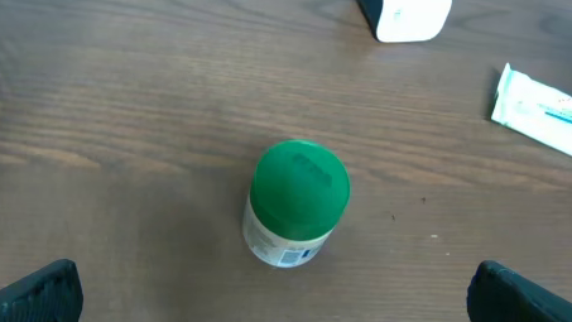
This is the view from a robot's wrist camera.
How far do I need to slide sideways to line up with the green-lidded jar? Answer in cm.
Right by 1.7 centimetres

If we only count the gripper's forward direction, how far is the green-lidded jar from the fingertips? Answer in cm.
15.0 centimetres

